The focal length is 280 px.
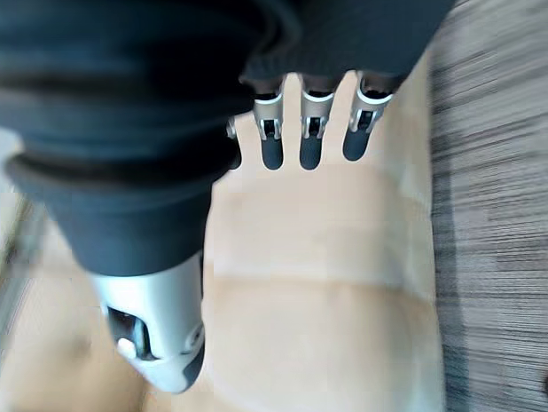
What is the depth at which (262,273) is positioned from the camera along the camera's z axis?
0.458 metres

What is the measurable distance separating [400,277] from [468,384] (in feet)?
0.926

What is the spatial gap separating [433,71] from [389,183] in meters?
0.528

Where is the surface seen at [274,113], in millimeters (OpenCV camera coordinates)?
(0, -50, 154)

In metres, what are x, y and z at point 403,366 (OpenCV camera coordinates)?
(0.192, 0.238, 0.417)

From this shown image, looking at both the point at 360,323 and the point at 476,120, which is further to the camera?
the point at 476,120

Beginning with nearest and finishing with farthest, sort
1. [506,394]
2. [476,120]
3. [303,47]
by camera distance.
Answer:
[303,47]
[506,394]
[476,120]

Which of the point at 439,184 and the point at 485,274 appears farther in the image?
the point at 439,184

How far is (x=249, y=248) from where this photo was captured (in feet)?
1.629

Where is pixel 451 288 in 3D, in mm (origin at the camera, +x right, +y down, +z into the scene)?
(375, 174, 608)

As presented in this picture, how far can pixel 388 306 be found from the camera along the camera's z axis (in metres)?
0.422

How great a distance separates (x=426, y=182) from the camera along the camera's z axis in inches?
24.81

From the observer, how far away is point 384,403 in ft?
1.201

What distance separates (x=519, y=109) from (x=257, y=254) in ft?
2.147

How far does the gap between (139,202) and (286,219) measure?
1.370 feet

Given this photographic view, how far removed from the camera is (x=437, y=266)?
641 millimetres

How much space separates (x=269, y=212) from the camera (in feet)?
1.618

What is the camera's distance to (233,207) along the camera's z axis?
1.872 feet

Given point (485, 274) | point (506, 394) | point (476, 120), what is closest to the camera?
point (506, 394)

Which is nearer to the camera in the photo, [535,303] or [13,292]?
[535,303]

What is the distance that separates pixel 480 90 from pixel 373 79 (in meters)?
0.798

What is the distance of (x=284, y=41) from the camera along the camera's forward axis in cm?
6.5

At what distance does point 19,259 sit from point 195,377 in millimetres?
847
